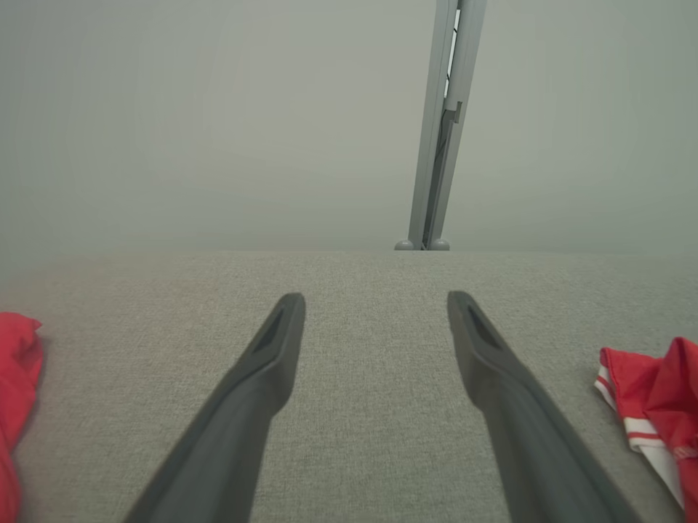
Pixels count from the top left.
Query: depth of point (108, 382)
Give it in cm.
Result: 24.9 centimetres.
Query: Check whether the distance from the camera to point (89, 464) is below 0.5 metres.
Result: Yes.
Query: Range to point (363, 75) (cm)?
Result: 58.9 centimetres.
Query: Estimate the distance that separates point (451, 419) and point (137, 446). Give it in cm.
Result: 18.6 centimetres.
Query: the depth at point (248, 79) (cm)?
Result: 59.6 centimetres.
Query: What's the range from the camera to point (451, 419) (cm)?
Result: 21.6 centimetres.
